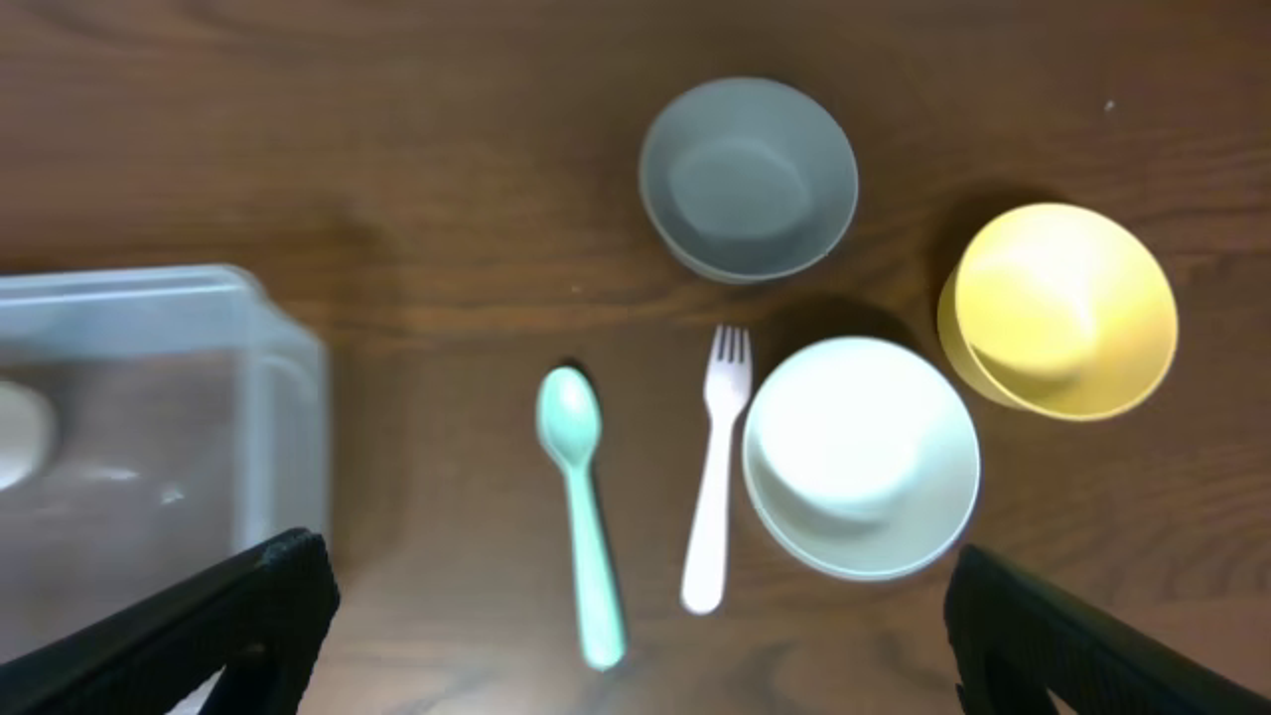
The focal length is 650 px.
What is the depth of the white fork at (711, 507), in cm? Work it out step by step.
True size ~ 15.9 cm
Edge pixels: (697, 614), (735, 329)
Size in the image = sqrt((735 - 697)**2 + (614 - 329)**2) = 288 px
Distance from the camera = focal length * true size / size in the image = 650 * 15.9 / 288 = 35.9 cm
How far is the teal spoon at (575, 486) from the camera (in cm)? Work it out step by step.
True size ~ 16.1 cm
Edge pixels: (562, 365), (596, 667)
Size in the image = sqrt((596 - 562)**2 + (667 - 365)**2) = 304 px
Distance from the camera = focal length * true size / size in the image = 650 * 16.1 / 304 = 34.4 cm
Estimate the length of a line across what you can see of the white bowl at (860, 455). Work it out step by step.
True size ~ 12.2 cm
Edge pixels: (862, 336), (862, 580)
Size in the image = 580 - 336 = 244 px
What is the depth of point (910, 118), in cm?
41.2
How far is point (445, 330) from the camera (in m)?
0.38
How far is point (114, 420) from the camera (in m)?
0.36
